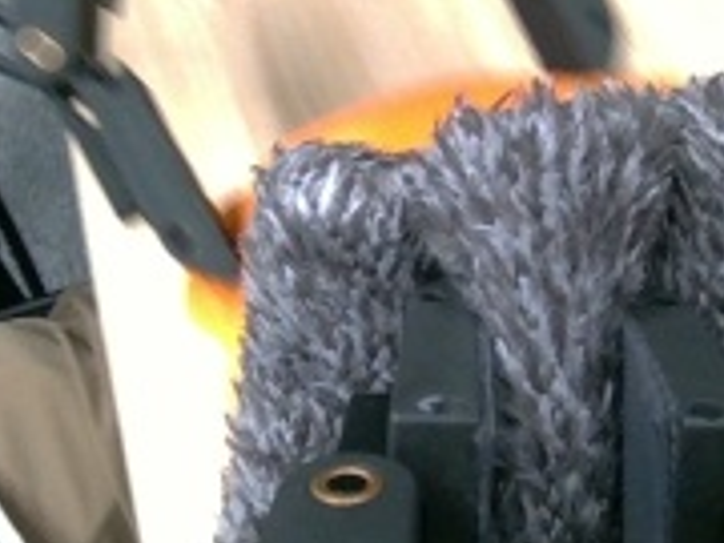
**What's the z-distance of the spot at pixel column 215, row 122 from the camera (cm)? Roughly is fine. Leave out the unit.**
31

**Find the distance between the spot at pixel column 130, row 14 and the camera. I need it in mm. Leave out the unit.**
350

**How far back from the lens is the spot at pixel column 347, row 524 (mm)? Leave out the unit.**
63

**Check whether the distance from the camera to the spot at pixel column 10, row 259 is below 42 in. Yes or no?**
Yes

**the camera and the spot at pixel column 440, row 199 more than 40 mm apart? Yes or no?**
Yes

